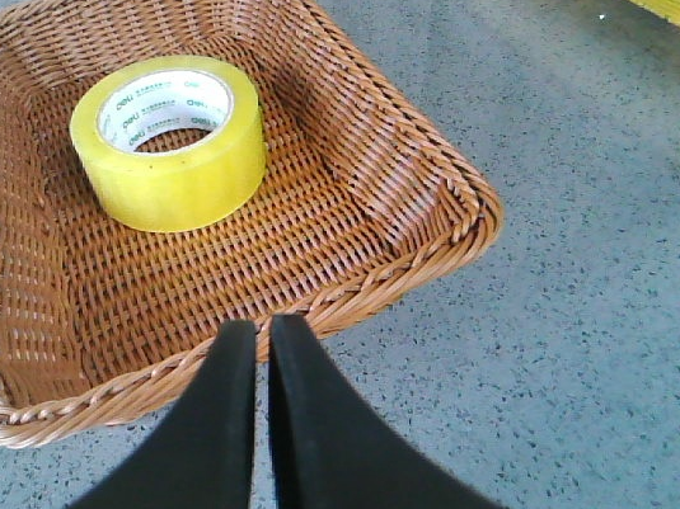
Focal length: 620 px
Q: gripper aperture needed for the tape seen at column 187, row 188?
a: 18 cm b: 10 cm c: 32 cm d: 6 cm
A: b
